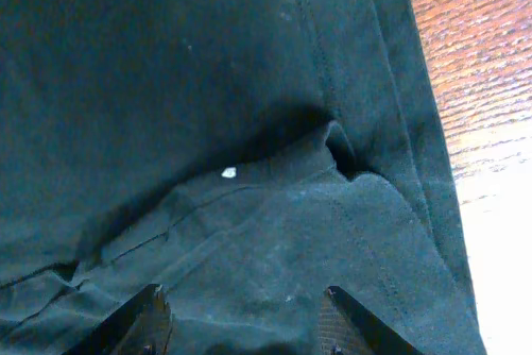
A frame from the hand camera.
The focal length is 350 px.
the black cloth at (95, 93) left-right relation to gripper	left
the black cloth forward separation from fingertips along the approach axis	0.097 metres
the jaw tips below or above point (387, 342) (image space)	above
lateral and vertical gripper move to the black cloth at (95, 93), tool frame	0.072 metres left / 0.039 metres up
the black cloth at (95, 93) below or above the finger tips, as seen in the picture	above
